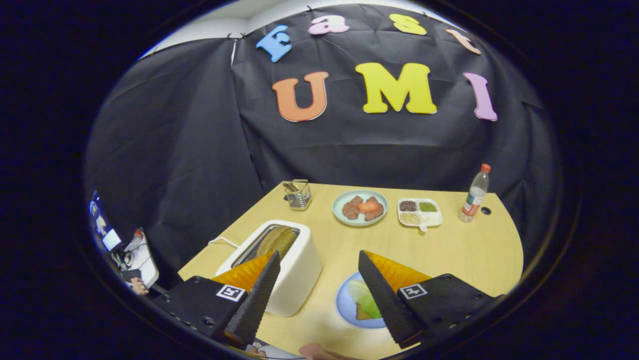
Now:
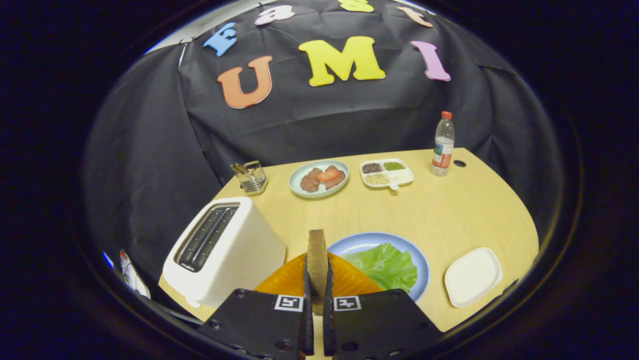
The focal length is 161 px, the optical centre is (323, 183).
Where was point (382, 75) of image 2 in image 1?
[434, 110]
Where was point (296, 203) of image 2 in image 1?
[336, 227]
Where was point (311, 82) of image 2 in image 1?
[365, 108]
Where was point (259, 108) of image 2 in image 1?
[311, 124]
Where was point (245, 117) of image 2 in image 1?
[297, 131]
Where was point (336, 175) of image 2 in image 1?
[375, 208]
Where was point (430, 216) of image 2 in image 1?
[444, 258]
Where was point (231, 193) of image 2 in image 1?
[275, 203]
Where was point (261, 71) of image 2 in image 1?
[317, 87]
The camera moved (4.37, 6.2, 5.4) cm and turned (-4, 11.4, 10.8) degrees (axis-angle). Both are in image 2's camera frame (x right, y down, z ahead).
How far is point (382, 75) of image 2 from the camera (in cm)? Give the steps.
Match in image 1: (434, 110)
Lens distortion: too large to triangulate
Depth by eye ≈ 53.2 cm
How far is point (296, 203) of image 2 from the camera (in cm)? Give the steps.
Match in image 1: (336, 227)
Lens distortion: too large to triangulate
Depth by eye ≈ 45.0 cm
